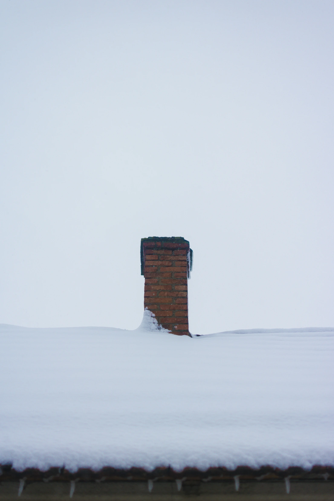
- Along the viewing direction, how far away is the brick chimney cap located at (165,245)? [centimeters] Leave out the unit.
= 431
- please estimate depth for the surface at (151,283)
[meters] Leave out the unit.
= 4.16
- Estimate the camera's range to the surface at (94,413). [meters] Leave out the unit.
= 2.32
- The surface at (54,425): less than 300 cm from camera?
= Yes.
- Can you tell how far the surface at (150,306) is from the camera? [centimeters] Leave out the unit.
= 411
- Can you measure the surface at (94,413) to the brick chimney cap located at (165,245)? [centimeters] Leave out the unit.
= 227
